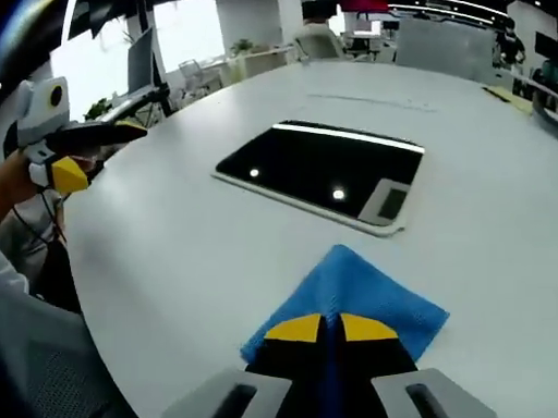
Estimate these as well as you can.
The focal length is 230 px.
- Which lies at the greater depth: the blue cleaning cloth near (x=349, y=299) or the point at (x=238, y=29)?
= point at (x=238, y=29)
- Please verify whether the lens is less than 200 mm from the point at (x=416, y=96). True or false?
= false
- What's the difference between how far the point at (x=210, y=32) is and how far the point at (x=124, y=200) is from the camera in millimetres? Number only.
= 3613
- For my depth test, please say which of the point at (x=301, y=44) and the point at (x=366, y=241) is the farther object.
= point at (x=301, y=44)
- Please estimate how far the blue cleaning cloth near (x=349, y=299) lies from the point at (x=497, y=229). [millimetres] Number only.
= 161
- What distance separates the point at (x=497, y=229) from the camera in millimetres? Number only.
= 137
